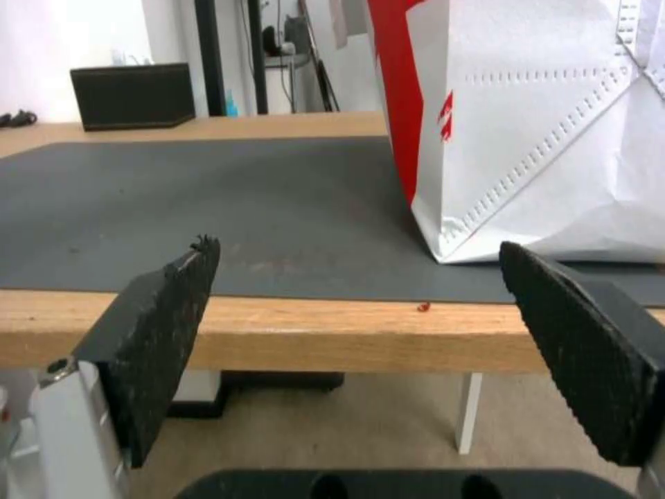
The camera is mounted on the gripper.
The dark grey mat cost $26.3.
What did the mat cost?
The mat cost $26.3.
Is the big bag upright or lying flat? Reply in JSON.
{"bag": "upright"}
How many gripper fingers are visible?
There are two gripper fingers visible.
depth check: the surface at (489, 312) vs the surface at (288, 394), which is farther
surface at (288, 394)
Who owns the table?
The photo can't show who owns the table.
